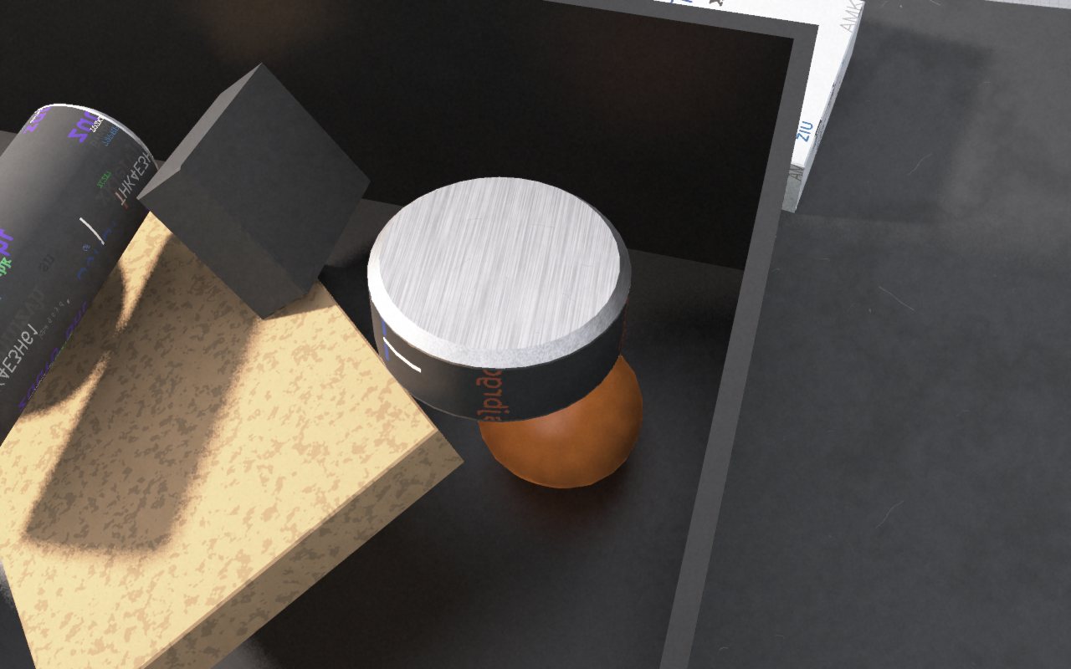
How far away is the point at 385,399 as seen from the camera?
1.266ft

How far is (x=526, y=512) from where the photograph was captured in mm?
512

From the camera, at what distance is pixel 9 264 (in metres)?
0.391

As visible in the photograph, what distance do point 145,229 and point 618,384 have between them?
207mm

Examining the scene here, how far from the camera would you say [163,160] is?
1.981ft

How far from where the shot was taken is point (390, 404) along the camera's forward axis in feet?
1.259

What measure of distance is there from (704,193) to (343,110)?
15.9cm

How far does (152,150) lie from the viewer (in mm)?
597

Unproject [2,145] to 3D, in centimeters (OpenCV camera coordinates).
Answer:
(-27.5, -9.8, 61.7)

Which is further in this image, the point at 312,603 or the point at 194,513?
the point at 312,603

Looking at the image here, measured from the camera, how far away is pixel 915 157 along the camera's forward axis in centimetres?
57.4

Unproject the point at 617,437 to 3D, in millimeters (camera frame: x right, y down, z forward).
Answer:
(32, 41, 470)

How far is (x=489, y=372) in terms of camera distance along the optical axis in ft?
1.180

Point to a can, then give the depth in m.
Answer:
(499,298), 0.371 m

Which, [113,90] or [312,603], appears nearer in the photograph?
[312,603]

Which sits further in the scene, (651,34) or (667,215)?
(667,215)

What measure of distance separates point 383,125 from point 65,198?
151mm

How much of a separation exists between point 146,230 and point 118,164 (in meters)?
0.072
